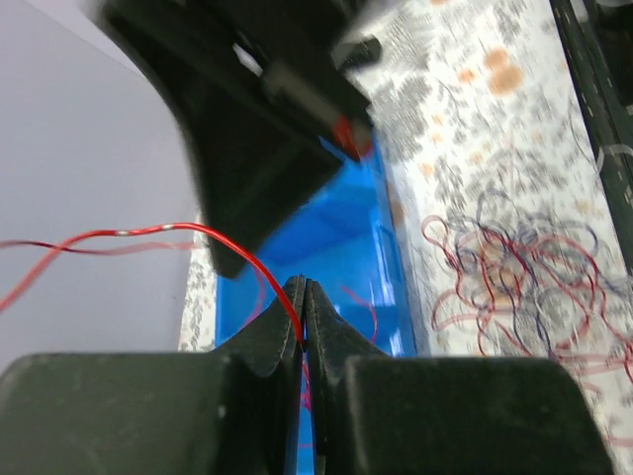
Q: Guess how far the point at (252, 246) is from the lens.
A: 7.3 inches
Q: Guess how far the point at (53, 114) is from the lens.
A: 27.1 inches
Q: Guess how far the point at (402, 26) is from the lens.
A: 24.7 inches
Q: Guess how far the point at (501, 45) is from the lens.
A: 19.7 inches
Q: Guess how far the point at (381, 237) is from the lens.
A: 18.3 inches
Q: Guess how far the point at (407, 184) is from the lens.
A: 20.8 inches
